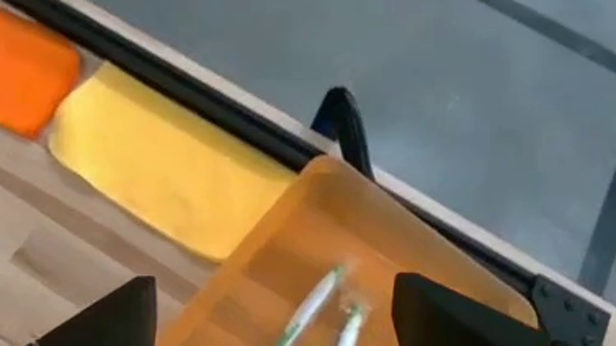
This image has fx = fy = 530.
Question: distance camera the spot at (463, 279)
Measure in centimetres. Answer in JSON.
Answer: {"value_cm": 39.0}

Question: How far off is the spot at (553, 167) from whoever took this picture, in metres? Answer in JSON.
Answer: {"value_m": 1.512}

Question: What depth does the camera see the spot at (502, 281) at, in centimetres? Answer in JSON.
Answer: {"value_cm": 37.6}

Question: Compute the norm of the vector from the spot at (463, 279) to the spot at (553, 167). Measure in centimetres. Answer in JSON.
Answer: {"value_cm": 124.7}

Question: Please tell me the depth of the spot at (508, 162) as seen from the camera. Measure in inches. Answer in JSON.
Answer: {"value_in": 58.7}

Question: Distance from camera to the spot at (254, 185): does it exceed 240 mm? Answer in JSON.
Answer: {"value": true}

